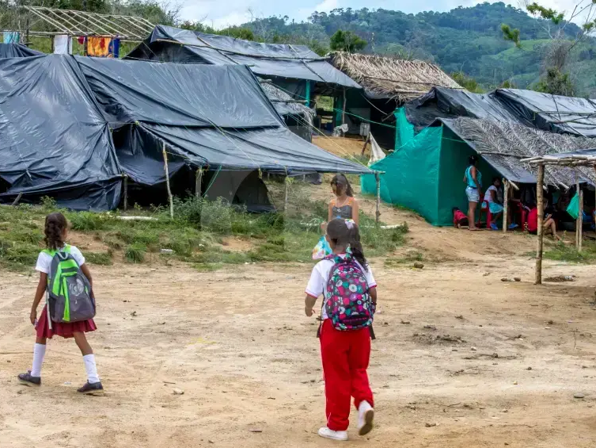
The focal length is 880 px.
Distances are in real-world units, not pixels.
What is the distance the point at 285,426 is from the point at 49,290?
5.81ft

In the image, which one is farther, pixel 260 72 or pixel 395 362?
pixel 260 72

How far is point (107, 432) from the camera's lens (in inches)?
201

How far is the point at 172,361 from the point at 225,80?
12.9 metres

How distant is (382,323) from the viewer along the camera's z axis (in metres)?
8.99

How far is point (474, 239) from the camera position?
56.7 ft

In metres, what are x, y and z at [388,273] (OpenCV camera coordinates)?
(1.32, 0.73, 12.91)

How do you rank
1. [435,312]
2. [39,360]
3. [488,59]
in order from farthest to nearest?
[488,59] > [435,312] > [39,360]

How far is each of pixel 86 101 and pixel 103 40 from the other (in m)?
9.51

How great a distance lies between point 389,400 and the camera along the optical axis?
6.08 metres

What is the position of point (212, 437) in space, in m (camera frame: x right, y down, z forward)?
(-0.50, 1.24, 5.14)

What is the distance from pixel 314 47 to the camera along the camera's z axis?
3603 cm

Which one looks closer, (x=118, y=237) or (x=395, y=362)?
(x=395, y=362)

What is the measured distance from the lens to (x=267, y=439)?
5.13 meters

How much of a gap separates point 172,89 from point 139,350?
449 inches

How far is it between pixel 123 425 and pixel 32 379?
1.04 m

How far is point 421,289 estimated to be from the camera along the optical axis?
1135 cm

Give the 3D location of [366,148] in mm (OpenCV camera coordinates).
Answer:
(2093, -2312, 27050)

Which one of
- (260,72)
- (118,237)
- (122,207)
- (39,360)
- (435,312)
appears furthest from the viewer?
(260,72)

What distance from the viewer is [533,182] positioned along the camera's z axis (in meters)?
18.3

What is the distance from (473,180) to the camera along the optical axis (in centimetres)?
1830

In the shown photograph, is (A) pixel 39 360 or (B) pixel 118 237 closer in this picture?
(A) pixel 39 360

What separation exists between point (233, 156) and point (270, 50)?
12.5 meters
